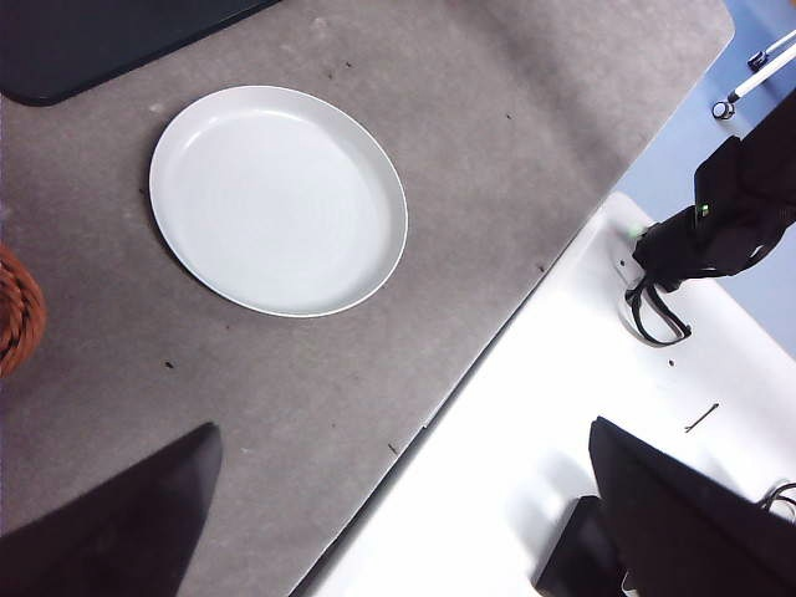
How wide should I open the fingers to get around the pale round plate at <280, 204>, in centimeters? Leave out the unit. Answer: 18.7
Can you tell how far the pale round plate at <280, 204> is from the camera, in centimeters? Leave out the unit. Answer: 42.3
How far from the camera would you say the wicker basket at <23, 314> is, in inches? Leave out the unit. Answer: 11.0
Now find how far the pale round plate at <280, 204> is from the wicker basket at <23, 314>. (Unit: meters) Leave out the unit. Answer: 0.189
